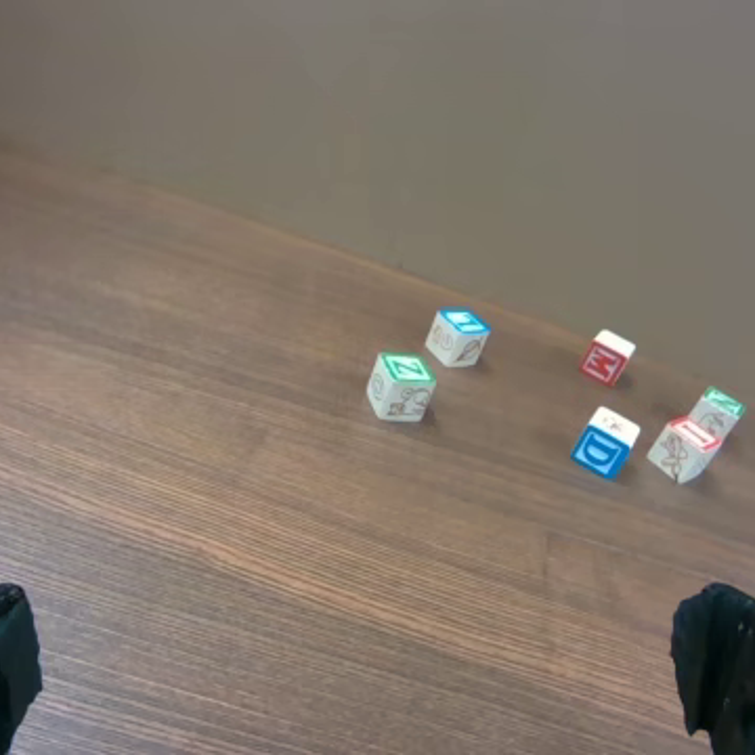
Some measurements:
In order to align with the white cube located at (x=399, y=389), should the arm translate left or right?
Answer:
right
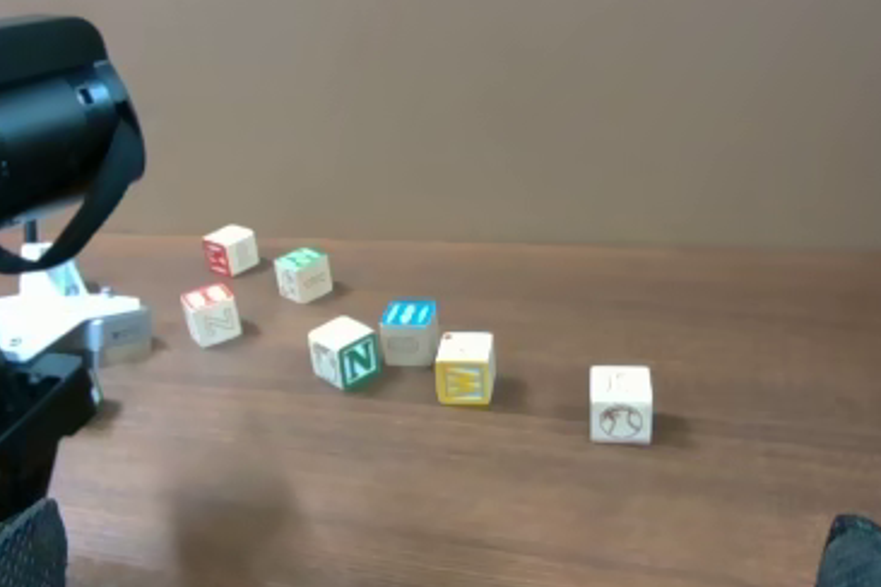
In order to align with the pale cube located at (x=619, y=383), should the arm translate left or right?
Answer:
right
